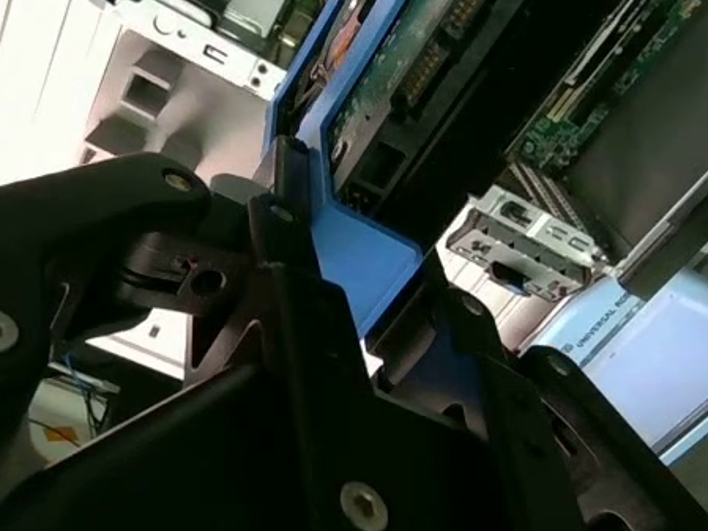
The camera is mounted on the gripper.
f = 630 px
So how far away from us is the spot at (x=639, y=153) in this picture, in inches?
Answer:
16 inches.
Quick one: the spot at (x=275, y=60) or the blue rail at (x=371, y=260), which is farther out from the camera?
Answer:
The spot at (x=275, y=60).
farther from camera: the spot at (x=199, y=144) than the spot at (x=521, y=218)? Reply YES or NO.
Answer:
YES.
